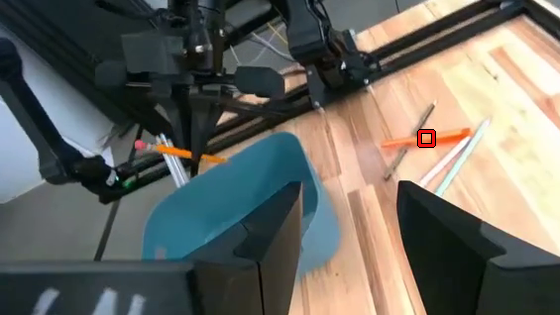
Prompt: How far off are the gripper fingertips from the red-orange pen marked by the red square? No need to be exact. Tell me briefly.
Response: Approximately 43 cm.

